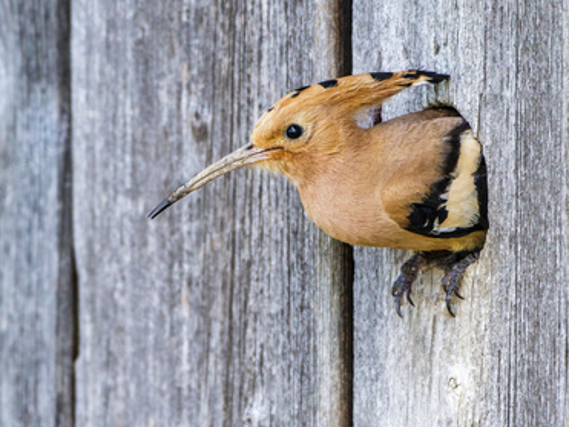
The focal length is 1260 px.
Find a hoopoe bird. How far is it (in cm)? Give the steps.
Location: (376, 172)
Opposite edges: (256, 123), (486, 221)
Size in pixels = √((486 - 256)² + (221 - 123)²) = 250 px
Actual size ≈ 10.2 cm
Distance = focal length × actual size / size in pixels = 1260 × 10.2 / 250 = 51.4 cm
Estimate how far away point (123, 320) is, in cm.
61.7
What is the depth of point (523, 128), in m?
0.492
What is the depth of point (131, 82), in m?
0.610
